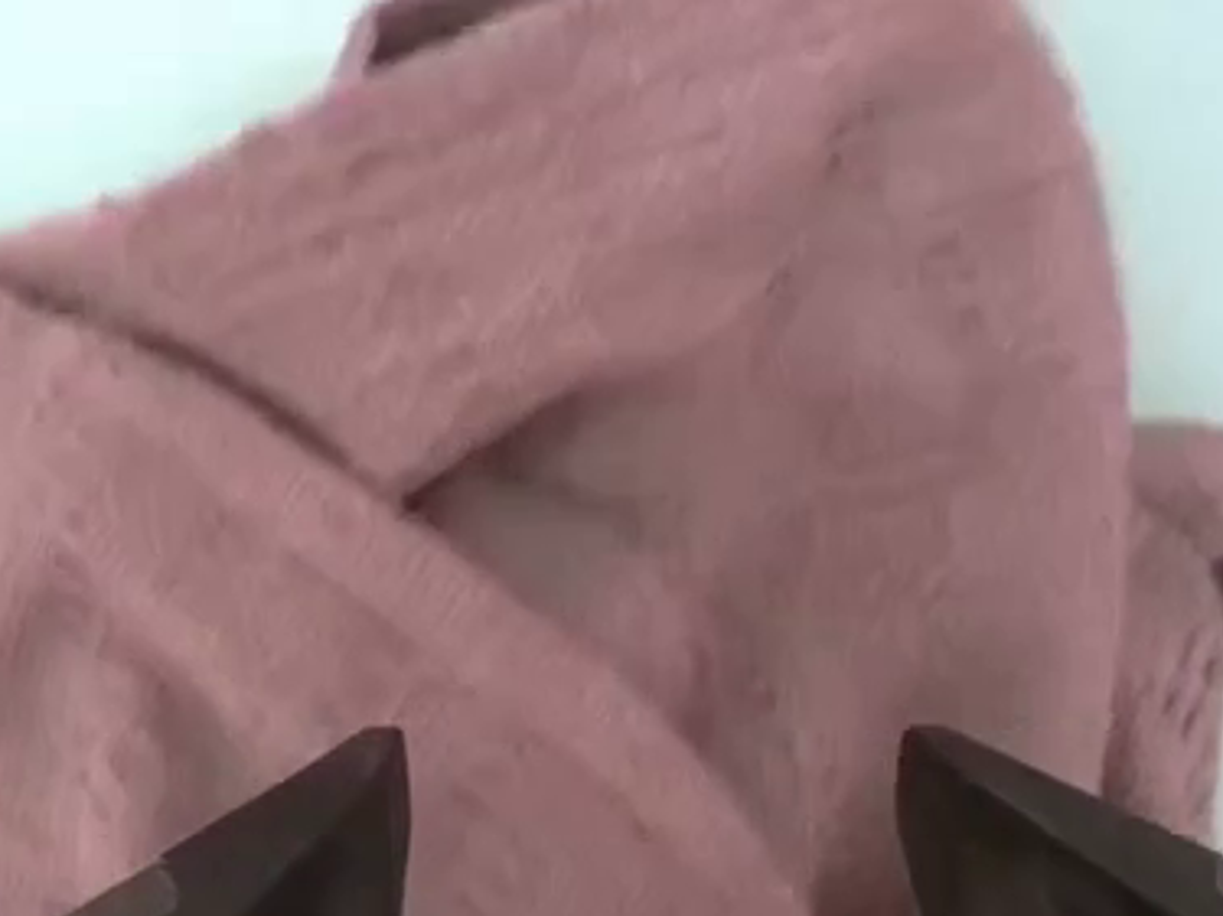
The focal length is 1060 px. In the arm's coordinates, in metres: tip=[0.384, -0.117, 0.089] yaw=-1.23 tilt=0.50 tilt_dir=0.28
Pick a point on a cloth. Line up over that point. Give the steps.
Cloth: pixel (484, 428)
Spot straight below the gripper: (625, 775)
Offset right in the image ≈ -0.019 m
Offset up in the image ≈ 0.049 m
Image right, in the arm's axes = (cos(yaw), sin(yaw)) = (cos(-1.23), sin(-1.23)) = (0.334, -0.942)
Image up, in the arm's axes = (-sin(yaw), cos(yaw)) = (0.942, 0.334)
Move = offset right · image right + offset up · image up = -0.019 · (0.334, -0.942) + 0.049 · (0.942, 0.334) = (0.040, 0.034) m
New position = tip + move = (0.384, -0.117) + (0.040, 0.034) = (0.424, -0.083) m
Length of the move = √(0.040² + 0.034²) = 0.052 m
Lined up to begin with (within 0.02 m)? 0.052 ≥ 0.02, so no
